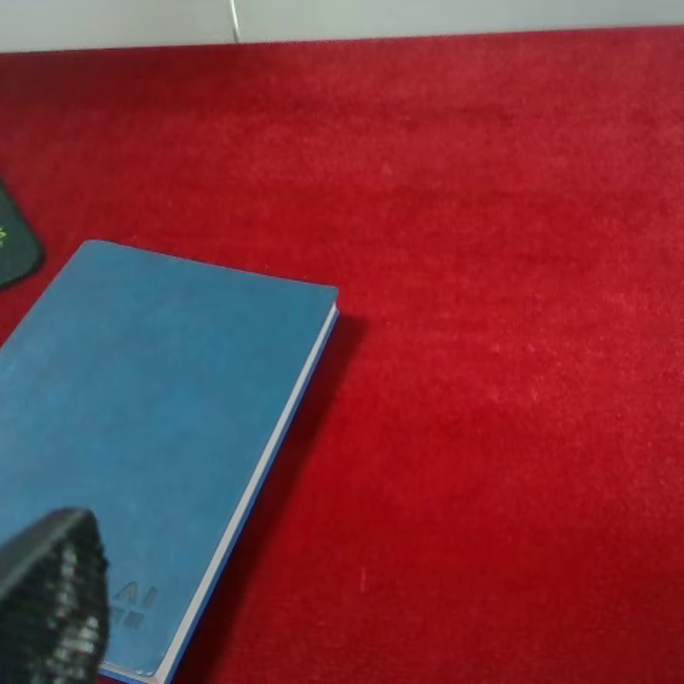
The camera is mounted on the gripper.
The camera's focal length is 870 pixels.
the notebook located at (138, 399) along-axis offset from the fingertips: 28.4 centimeters
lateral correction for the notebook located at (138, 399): left: 12.5 centimeters
